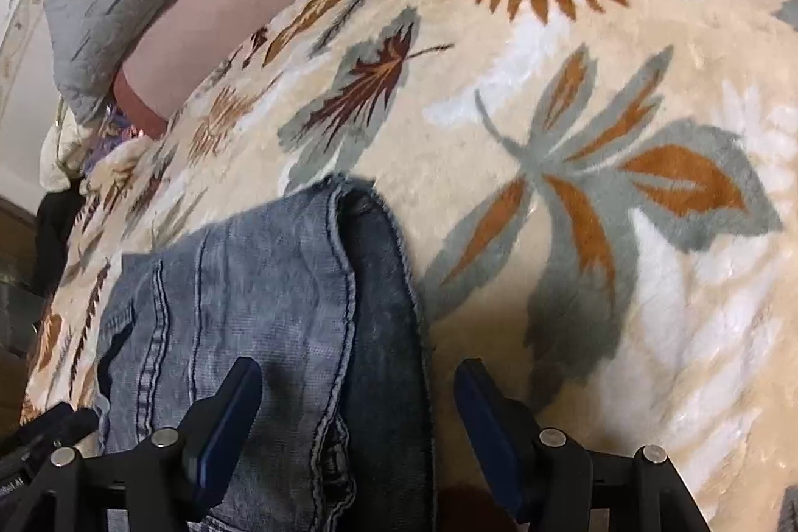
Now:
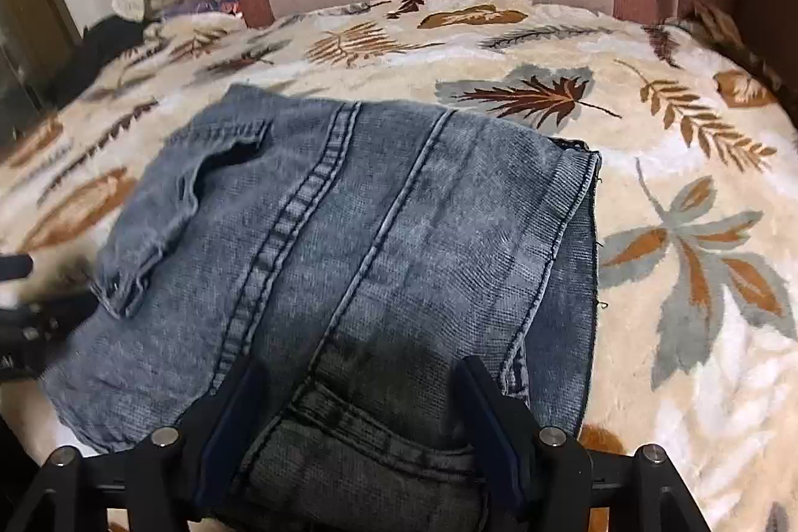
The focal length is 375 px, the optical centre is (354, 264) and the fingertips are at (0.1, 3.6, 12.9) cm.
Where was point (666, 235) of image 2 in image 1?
[524, 187]
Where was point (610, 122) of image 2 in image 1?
[441, 61]
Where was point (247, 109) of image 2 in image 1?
[126, 287]
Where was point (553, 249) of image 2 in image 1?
[348, 309]
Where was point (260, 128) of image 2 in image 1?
[128, 309]
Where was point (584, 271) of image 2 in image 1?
[400, 316]
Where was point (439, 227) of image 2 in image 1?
[222, 354]
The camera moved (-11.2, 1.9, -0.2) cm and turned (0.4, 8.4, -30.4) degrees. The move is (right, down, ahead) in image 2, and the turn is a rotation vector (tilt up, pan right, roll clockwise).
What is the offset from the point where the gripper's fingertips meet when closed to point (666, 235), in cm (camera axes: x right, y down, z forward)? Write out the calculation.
Match in image 1: (524, 187)
Lens distortion: too large to triangulate
Depth by eye ≈ 14.9 cm
Right of the camera ≈ 16.8 cm
Down from the camera ≈ -1.6 cm
Offset = (right, down, depth) − fingertips = (16.8, -1.6, 14.9) − (0.1, 3.6, 12.9) = (16.7, -5.2, 2.0) cm
Would the fingertips close on that exact spot? no
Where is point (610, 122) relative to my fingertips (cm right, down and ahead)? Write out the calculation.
Match in image 1: (441, 61)
Lens distortion: too large to triangulate
Depth by eye ≈ 22.0 cm
Right of the camera ≈ 19.5 cm
Down from the camera ≈ -10.8 cm
Offset = (right, down, depth) − fingertips = (19.5, -10.8, 22.0) − (0.1, 3.6, 12.9) = (19.4, -14.4, 9.1) cm
Would the fingertips close on that exact spot? no
